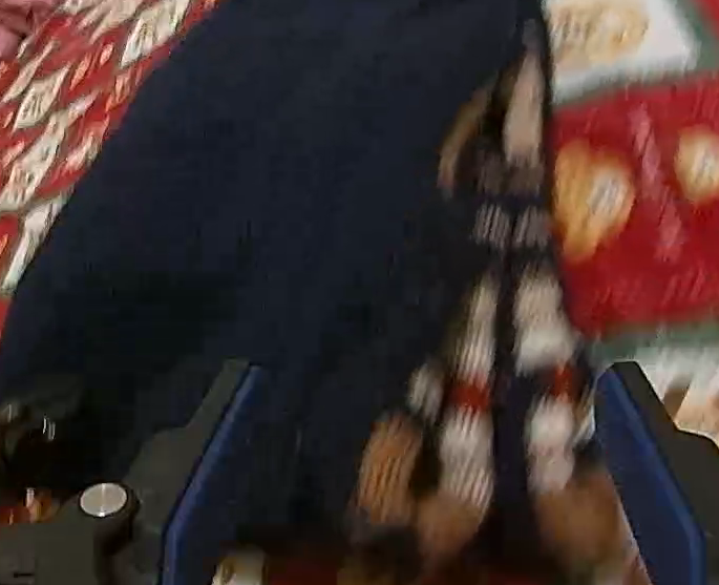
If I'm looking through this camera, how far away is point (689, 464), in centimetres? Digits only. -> 8.2
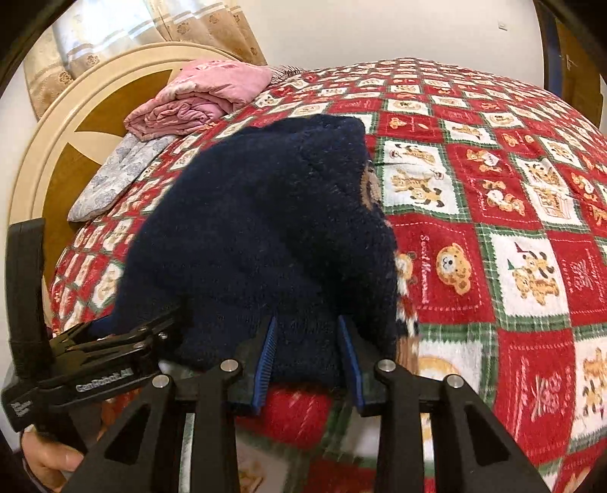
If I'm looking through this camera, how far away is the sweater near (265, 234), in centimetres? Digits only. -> 13.8
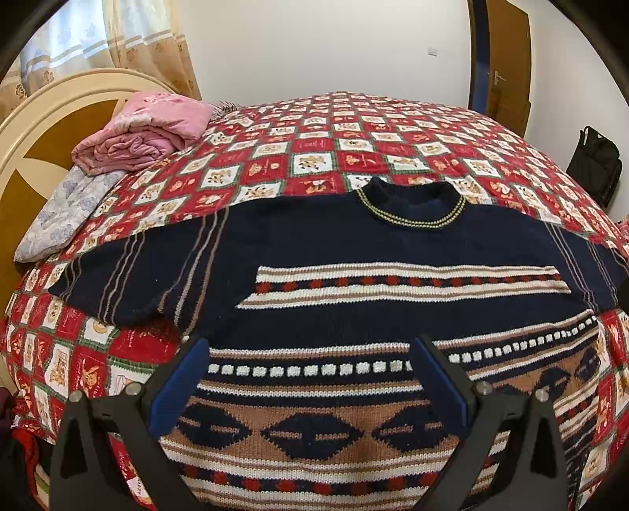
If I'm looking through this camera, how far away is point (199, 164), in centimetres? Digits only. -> 51.8
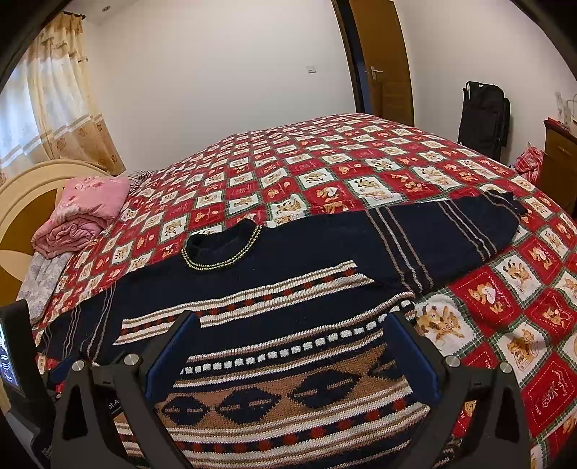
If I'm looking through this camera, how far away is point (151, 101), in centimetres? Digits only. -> 138.7
